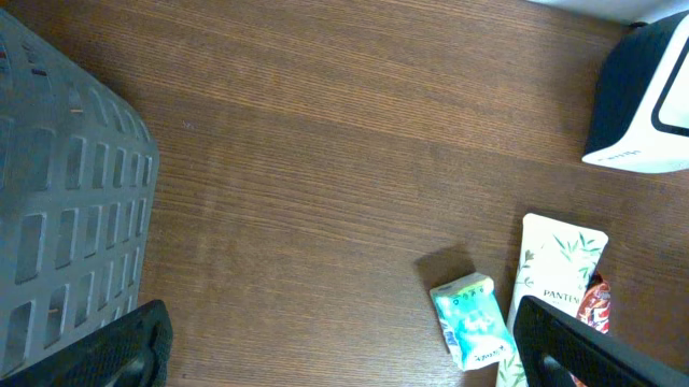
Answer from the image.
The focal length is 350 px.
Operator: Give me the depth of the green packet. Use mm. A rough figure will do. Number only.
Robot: 297
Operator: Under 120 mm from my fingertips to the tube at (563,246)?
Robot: no
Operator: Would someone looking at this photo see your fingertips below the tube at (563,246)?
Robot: yes
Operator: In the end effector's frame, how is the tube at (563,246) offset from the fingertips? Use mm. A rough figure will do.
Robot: right by 197, then down by 108, then forward by 190
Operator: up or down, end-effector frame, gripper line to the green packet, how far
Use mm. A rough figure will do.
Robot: down by 171
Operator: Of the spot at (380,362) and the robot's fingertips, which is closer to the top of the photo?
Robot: the robot's fingertips
